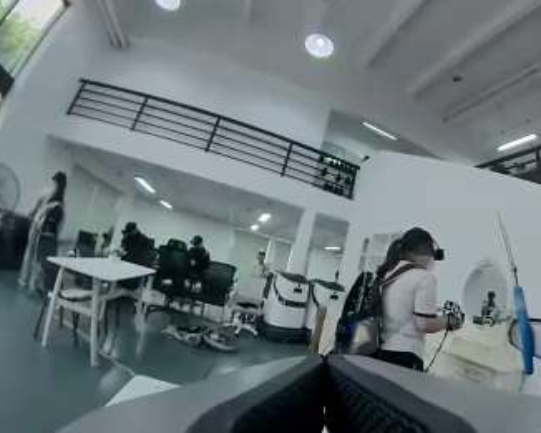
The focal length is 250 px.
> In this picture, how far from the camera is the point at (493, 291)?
5.2 feet.
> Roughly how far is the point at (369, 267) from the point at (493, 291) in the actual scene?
5.7 feet.
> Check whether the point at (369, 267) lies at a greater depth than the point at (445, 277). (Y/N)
Y.
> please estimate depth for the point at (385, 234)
10.1 feet.
